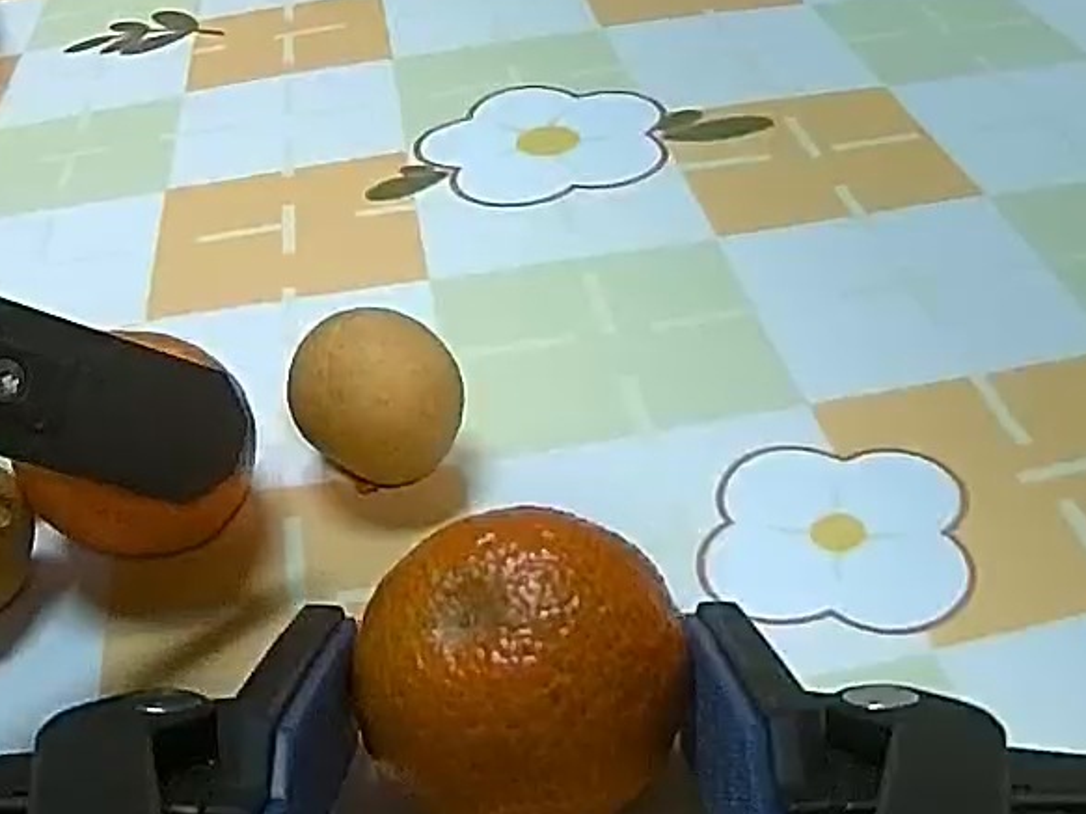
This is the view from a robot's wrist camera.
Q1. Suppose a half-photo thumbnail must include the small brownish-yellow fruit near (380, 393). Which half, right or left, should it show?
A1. left

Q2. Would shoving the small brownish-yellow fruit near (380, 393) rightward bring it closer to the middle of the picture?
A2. yes

